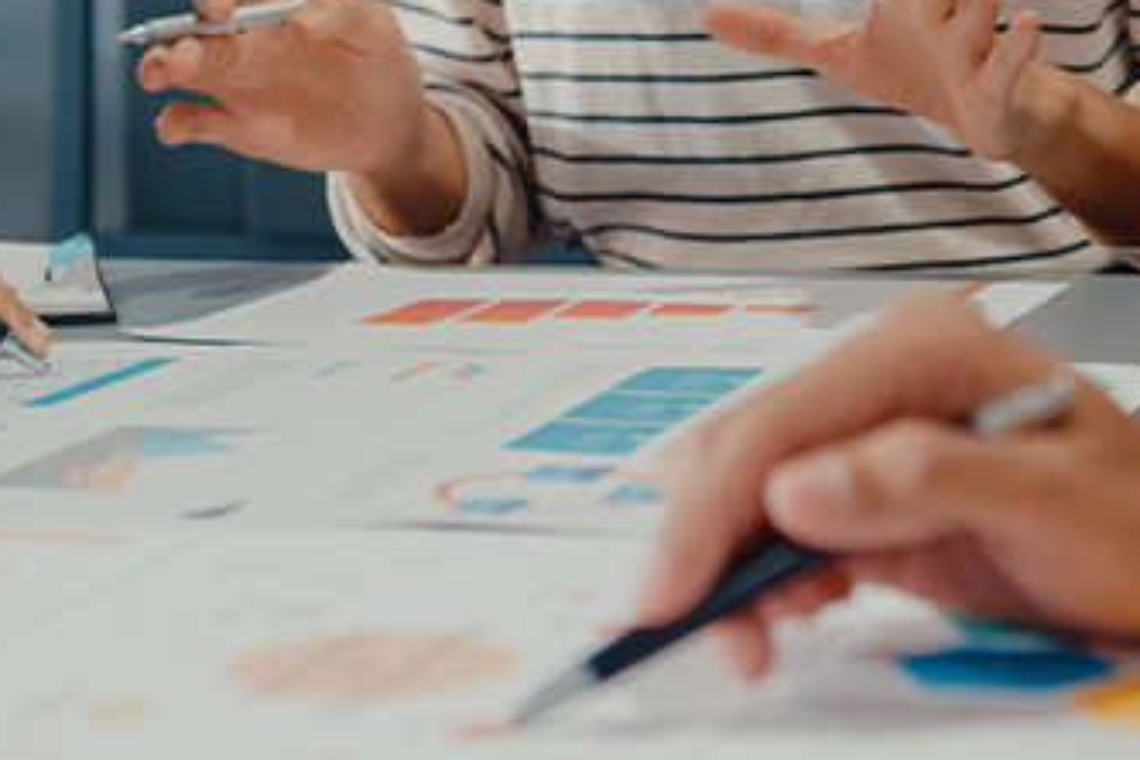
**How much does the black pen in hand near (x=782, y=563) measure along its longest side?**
5.4 inches

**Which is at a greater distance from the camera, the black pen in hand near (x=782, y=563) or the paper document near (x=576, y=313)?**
the paper document

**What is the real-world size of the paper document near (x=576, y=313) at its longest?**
11.9 inches

